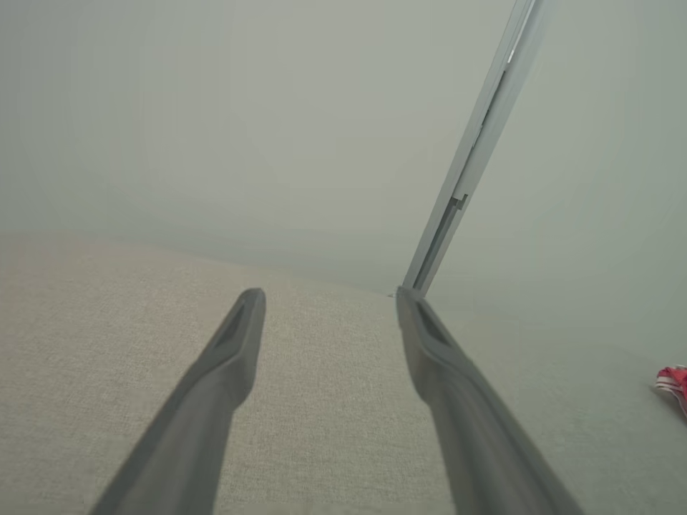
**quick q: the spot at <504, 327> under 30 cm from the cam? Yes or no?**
no

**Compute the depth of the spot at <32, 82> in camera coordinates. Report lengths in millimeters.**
approximately 529 mm

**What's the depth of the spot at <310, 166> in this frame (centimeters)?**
approximately 67.3 cm

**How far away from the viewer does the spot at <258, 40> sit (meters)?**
approximately 0.570 m

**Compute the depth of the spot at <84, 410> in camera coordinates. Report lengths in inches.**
approximately 8.1 in

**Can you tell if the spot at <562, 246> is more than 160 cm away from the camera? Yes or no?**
no

